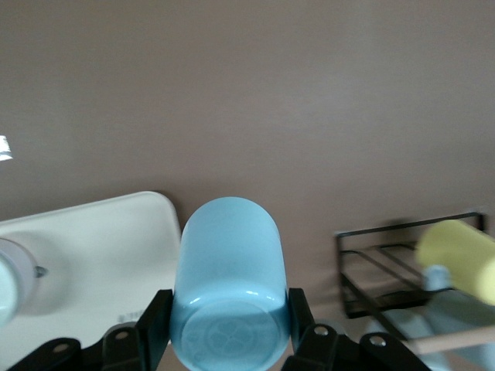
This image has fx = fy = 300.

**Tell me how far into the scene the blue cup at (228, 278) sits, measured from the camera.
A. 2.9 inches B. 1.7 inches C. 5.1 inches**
C

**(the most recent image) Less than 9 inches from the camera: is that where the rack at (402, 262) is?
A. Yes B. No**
B

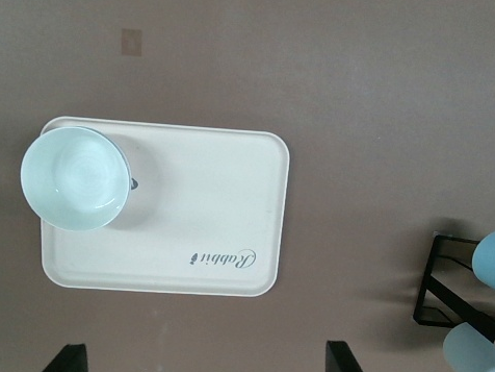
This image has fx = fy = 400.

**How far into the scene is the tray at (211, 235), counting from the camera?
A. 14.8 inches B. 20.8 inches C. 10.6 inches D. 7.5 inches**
B

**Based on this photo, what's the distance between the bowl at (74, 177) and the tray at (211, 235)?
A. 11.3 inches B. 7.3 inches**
B

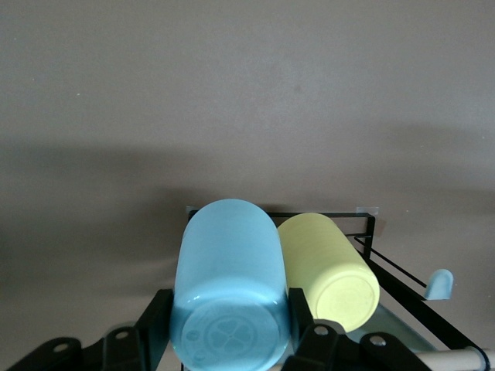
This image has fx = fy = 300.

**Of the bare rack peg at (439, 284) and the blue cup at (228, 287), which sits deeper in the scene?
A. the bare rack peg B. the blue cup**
A

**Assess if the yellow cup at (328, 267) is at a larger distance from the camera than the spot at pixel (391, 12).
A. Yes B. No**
B

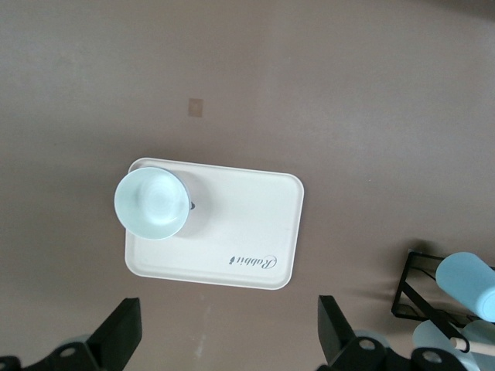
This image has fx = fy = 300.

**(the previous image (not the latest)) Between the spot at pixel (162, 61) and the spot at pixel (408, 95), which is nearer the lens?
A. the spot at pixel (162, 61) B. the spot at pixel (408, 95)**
A

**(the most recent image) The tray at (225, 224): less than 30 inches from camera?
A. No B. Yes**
B

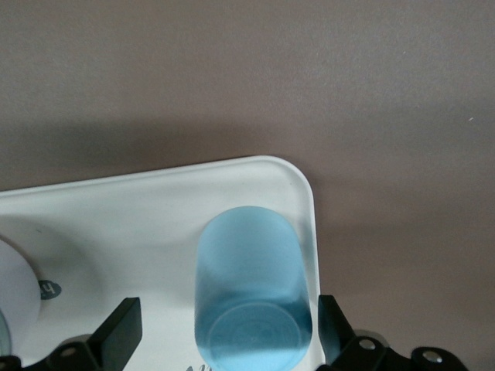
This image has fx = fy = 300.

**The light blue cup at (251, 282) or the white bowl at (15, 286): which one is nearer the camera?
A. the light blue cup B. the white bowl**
A

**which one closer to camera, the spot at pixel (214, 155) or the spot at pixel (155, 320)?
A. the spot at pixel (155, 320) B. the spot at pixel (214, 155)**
B

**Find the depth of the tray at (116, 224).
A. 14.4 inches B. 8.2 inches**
B

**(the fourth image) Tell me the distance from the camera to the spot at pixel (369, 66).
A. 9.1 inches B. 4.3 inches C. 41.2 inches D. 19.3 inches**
D

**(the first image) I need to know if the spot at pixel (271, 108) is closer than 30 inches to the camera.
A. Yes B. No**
A

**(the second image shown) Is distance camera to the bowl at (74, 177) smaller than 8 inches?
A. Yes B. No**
B

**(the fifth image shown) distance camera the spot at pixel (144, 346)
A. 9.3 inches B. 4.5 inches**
A

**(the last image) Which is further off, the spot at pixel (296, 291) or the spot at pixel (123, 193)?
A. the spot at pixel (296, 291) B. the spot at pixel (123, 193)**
B

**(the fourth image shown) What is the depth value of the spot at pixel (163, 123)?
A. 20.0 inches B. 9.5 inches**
A

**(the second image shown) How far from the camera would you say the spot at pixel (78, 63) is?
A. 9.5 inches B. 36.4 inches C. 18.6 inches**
C

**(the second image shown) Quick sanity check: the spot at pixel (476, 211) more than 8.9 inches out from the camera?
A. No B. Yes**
B

